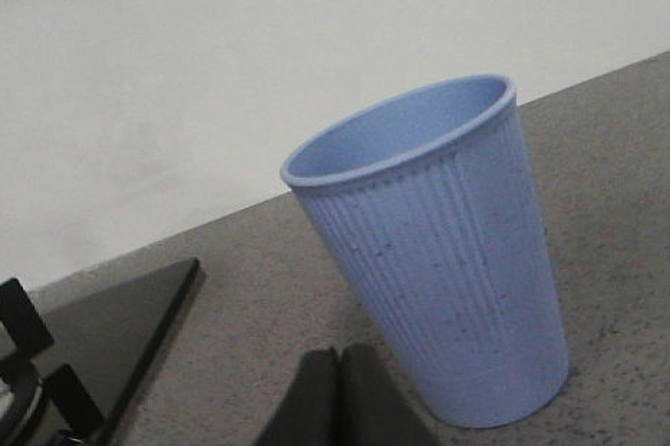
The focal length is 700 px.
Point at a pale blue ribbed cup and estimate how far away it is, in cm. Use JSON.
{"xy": [432, 253], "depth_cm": 20.5}
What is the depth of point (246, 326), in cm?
38.9
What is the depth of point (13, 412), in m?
0.375
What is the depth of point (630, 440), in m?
0.211
